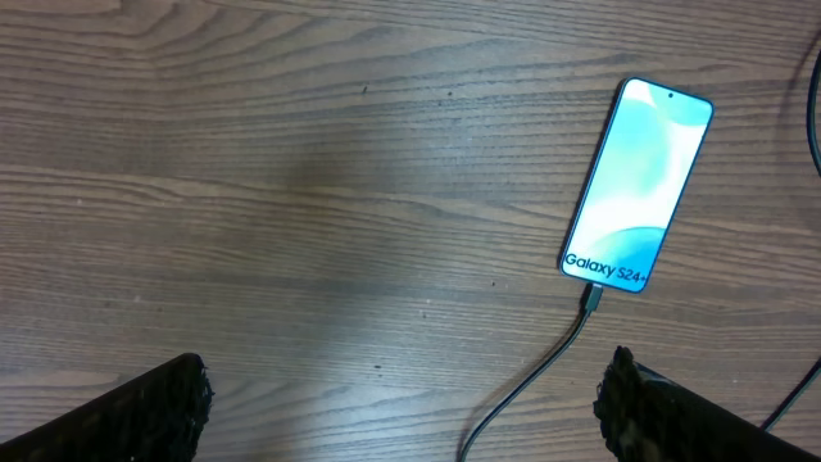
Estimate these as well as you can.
1. Let me know the depth of the phone. (in cm)
31.2 centimeters
2. How long is the phone physically? (in cm)
15.6 centimeters
